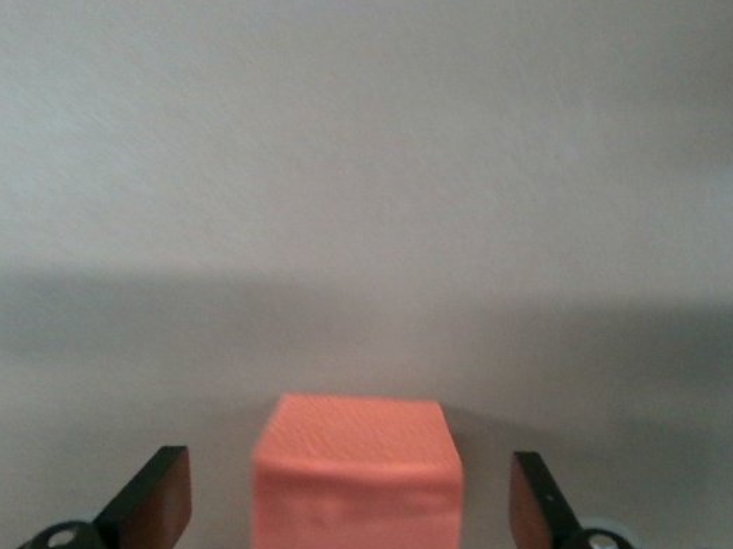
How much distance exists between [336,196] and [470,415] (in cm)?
9.9

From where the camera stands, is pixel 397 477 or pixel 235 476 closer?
pixel 397 477

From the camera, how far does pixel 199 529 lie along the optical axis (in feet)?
0.71

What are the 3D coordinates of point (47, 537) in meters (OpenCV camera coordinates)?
(-0.061, 0.050, 0.106)

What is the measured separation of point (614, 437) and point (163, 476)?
0.17 m

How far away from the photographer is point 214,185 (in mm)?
206

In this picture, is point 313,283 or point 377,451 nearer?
point 377,451

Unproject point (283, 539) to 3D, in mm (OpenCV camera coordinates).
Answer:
(-23, 74, 152)

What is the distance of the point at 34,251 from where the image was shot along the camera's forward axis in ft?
0.69

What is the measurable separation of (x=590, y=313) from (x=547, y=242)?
0.03 m

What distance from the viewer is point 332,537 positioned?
5.96 inches

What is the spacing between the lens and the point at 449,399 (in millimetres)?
210

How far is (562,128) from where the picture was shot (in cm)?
20.1

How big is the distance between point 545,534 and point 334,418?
87 millimetres

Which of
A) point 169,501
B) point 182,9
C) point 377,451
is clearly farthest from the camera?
point 182,9

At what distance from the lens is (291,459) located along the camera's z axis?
0.504 ft

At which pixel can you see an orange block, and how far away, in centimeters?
[355, 500], 15.1 centimeters

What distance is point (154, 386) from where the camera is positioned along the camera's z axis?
21.2 cm
